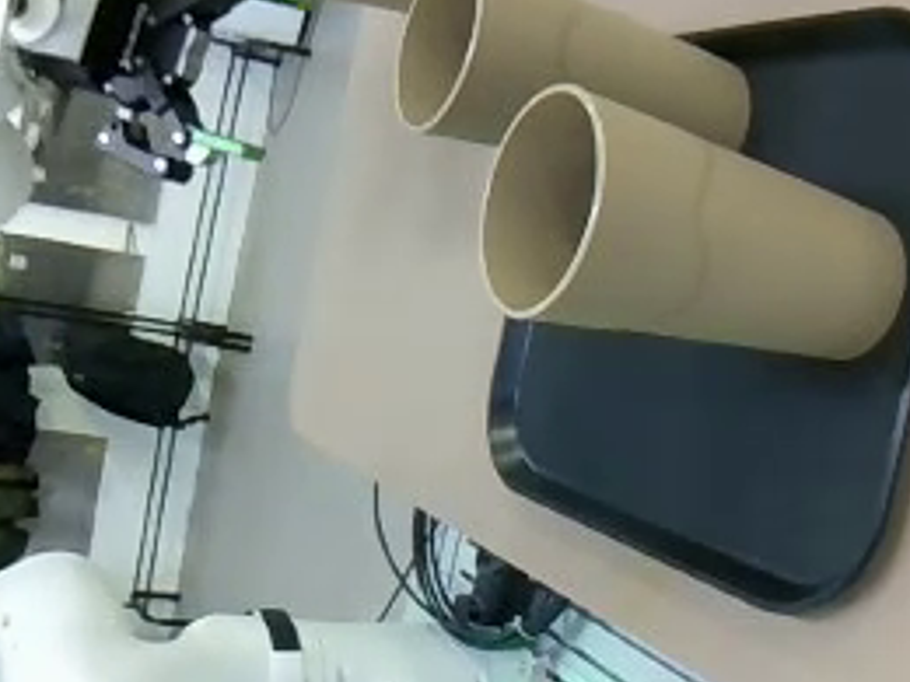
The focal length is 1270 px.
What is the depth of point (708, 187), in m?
0.431
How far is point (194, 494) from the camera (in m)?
4.415
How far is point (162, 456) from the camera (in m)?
4.327
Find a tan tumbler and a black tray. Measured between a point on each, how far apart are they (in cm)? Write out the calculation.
Tan tumbler: pixel (624, 222), depth ≈ 41.4 cm
Black tray: pixel (740, 466), depth ≈ 57.3 cm
Offset in the image plane ≈ 11.3 cm
Depth offset = 57.3 − 41.4 = 15.9 cm
Distance = √(offset in the image plane² + depth offset²) = √(11.3² + 15.9²) = 19.5 cm
